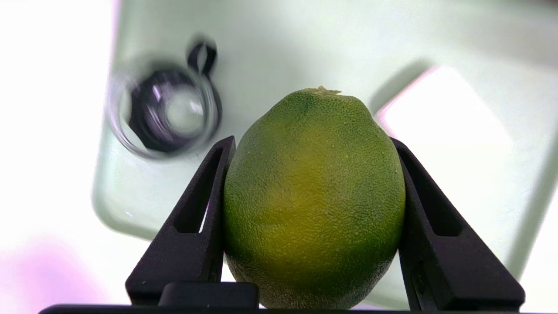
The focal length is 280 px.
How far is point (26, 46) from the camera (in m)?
0.265
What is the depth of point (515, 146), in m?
0.232
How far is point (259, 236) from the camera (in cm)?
8.3
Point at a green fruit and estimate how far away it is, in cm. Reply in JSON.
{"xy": [312, 215], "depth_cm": 7.9}
